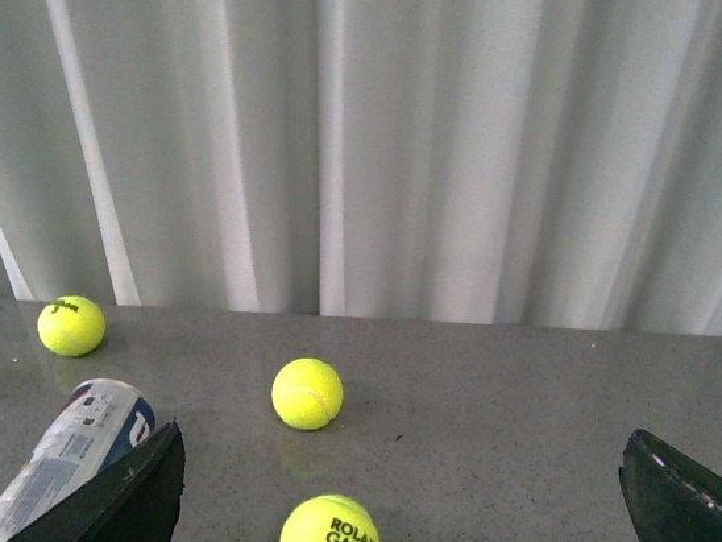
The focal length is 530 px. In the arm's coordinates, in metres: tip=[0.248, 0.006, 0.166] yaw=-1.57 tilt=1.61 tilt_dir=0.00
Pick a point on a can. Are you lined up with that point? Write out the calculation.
Can: pixel (54, 468)
Spot straight below the gripper: below the image
Offset right in the image ≈ -0.206 m
Offset up in the image ≈ 0.179 m
Image right, in the arm's axes = (cos(yaw), sin(yaw)) = (cos(-1.57), sin(-1.57)) = (0.001, -1.000)
Image up, in the arm's axes = (-sin(yaw), cos(yaw)) = (1.000, 0.001)
Move = offset right × image right + offset up × image up = -0.206 × (0.001, -1.000) + 0.179 × (1.000, 0.001) = (0.179, 0.206) m
New position = tip + move = (0.248, 0.006) + (0.179, 0.206) = (0.427, 0.212) m
Distance to move = √(0.179² + 0.206²) = 0.273 m
Lined up (within 0.02 m)? 0.273 ≥ 0.02, so no
